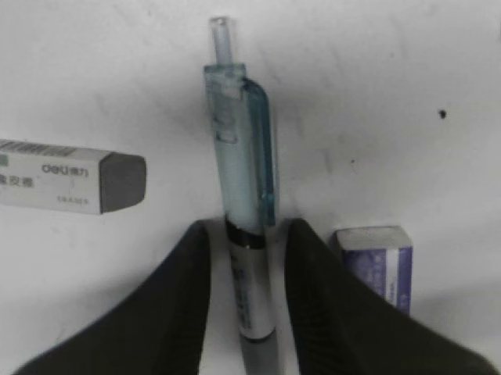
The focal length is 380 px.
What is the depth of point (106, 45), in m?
0.099
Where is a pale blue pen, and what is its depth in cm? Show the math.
Position in the image: (242, 204)
Endpoints: (226, 17), (270, 333)
Size in the image = sqrt((270 - 226)**2 + (333 - 17)**2) = 319 px
Physical size ~ 9.4 cm
Distance from the camera = focal length * physical size / size in the image = 380 * 9.4 / 319 = 11.2 cm
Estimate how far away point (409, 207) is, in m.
0.112
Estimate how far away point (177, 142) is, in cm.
10.8
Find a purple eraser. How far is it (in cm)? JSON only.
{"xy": [379, 261], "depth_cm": 10.7}
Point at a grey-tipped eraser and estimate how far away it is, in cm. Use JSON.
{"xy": [70, 175], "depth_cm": 10.2}
